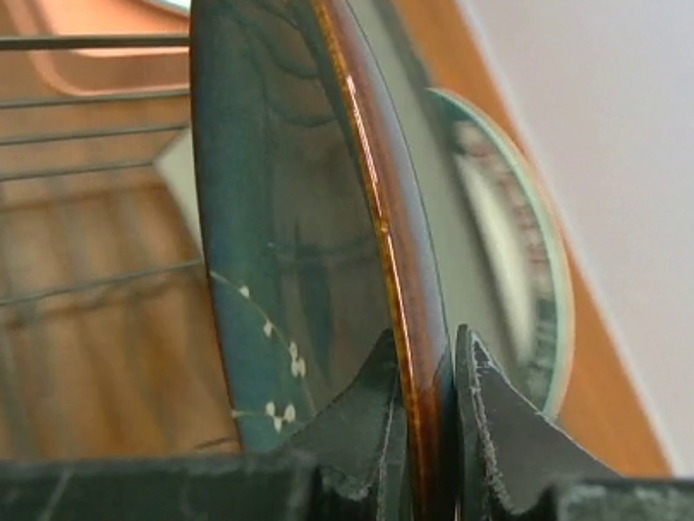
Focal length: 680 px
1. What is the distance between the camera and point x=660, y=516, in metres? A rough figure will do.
~0.03 metres
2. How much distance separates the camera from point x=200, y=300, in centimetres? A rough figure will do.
~41 centimetres
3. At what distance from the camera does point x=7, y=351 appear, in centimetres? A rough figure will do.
~36 centimetres
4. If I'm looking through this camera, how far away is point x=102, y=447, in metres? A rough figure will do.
~0.36 metres
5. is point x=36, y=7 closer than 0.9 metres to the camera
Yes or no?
yes
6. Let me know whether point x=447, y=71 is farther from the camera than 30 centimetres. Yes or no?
yes
